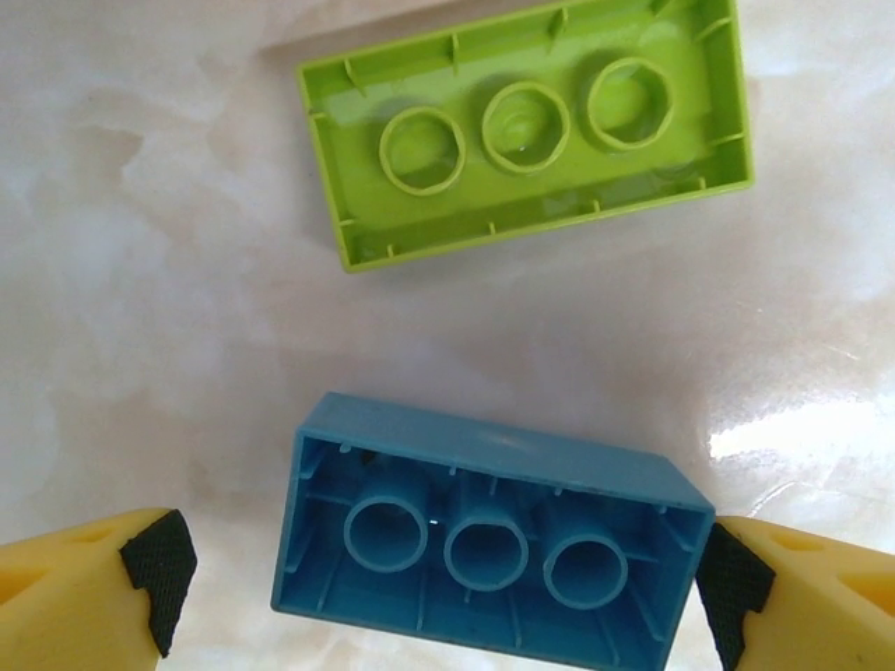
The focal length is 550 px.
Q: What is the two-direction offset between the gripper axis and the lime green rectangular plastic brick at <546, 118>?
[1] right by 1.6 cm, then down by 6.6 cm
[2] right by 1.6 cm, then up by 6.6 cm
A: 2
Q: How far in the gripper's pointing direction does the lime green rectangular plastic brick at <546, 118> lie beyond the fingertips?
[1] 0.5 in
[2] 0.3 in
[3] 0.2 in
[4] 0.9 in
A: 4
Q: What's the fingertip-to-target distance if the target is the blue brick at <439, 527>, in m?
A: 0.002 m.
